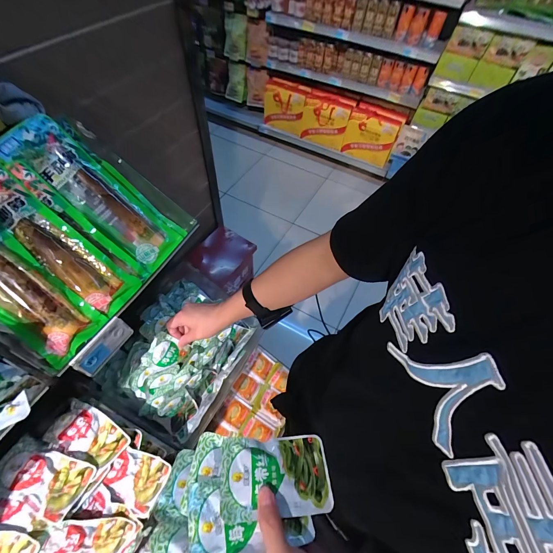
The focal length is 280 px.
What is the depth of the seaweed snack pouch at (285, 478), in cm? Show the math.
Edge pixels: (220, 481), (330, 481)
Physical size ≈ 12.1 cm
Size in the image = 330 − 220 = 110 px
Depth = focal length × physical size / size in the image = 280 × 12.1 / 110 = 30.8 cm
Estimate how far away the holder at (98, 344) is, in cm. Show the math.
Edge pixels: (125, 322), (79, 372)
Physical size ≈ 9.4 cm
Size in the image = √((125 − 79)² + (372 − 322)²) = 68 px
Depth = focal length × physical size / size in the image = 280 × 9.4 / 68 = 38.7 cm
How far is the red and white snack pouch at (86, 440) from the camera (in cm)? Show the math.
Edge pixels: (59, 416), (113, 460)
Physical size ≈ 11.3 cm
Size in the image = √((113 − 59)² + (460 − 416)²) = 70 px
Depth = focal length × physical size / size in the image = 280 × 11.3 / 70 = 45.2 cm
